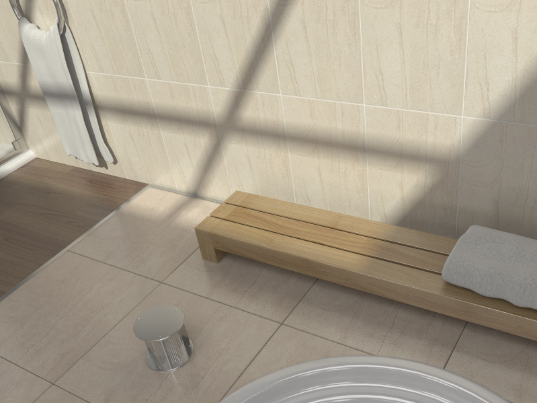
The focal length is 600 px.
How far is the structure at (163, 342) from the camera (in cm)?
177.1
